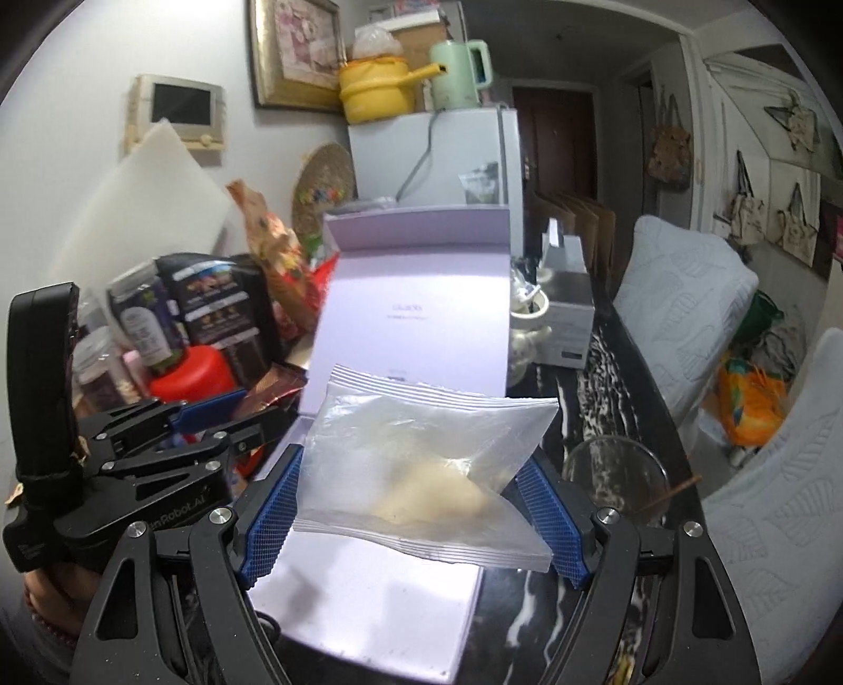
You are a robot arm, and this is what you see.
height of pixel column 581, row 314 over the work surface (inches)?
About 3.7 inches
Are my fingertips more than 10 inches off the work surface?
Nope
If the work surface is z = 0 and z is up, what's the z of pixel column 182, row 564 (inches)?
About 8.8 inches
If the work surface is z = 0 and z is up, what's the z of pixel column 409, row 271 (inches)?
About 6.5 inches
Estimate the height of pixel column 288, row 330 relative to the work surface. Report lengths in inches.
About 2.6 inches
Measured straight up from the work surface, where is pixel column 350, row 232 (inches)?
About 8.5 inches
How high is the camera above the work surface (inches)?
About 11.5 inches
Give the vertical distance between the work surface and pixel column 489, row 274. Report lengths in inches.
About 6.5 inches
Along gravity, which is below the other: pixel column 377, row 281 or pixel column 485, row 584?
Pixel column 485, row 584
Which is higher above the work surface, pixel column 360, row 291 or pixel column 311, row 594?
Pixel column 360, row 291
